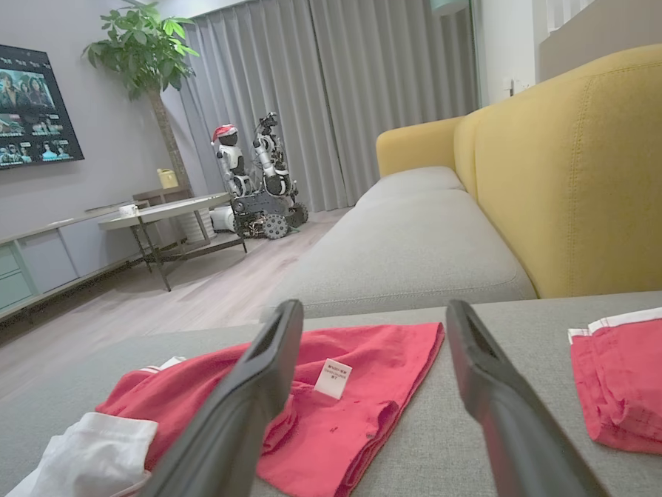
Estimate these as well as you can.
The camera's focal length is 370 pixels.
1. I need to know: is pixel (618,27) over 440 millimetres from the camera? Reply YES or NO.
YES
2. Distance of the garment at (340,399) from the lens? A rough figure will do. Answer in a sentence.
The camera's distance to the garment at (340,399) comes out to 324 millimetres.
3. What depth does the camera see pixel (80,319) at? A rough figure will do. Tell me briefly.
The camera's distance to pixel (80,319) comes out to 2065 millimetres.
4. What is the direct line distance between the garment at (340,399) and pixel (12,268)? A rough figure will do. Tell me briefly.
From the garment at (340,399) to pixel (12,268) it is 2353 millimetres.
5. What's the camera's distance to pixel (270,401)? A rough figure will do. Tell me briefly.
Pixel (270,401) sits 82 millimetres from the camera.
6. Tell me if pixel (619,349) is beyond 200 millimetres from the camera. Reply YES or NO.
YES
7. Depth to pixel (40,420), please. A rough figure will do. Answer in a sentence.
From the viewpoint of this photo, pixel (40,420) is 444 millimetres away.
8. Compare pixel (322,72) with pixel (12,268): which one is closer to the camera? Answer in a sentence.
Of pixel (12,268) and pixel (322,72), the one nearer the lens is pixel (12,268).
